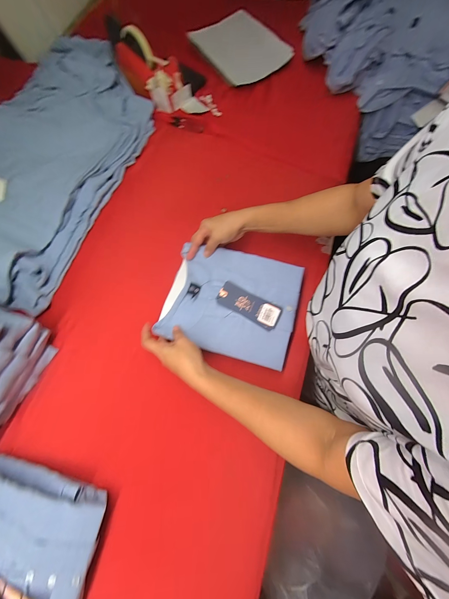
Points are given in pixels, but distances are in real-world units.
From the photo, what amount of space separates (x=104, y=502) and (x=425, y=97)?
112.0cm

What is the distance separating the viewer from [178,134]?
0.590 m

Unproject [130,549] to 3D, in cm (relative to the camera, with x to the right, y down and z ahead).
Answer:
(-17.7, 47.0, 41.4)

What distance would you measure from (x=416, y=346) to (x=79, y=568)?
0.537m

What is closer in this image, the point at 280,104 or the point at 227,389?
the point at 227,389

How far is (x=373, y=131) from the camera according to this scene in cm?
62.4

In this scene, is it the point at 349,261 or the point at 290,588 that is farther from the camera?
the point at 290,588

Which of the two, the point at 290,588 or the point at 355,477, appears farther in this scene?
the point at 290,588

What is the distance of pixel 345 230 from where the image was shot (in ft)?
1.312

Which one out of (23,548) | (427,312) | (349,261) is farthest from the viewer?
(23,548)

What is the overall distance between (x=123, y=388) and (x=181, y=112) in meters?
0.729

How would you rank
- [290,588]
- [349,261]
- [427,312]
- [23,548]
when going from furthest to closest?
[290,588] → [23,548] → [349,261] → [427,312]

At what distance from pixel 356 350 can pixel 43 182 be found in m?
0.712

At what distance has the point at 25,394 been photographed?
1.397 feet

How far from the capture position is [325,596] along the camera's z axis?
54.4 cm

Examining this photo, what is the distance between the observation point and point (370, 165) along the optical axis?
2.301ft

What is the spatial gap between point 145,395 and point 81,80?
2.684 ft

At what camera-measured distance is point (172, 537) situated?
1.456 ft

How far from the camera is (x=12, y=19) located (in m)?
0.696

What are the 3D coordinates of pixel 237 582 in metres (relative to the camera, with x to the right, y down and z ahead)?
(0.023, 0.512, 0.398)

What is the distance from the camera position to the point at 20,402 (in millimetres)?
421

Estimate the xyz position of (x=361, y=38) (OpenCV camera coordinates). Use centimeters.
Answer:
(31.1, -59.1, 49.8)

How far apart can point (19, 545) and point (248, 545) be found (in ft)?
1.278
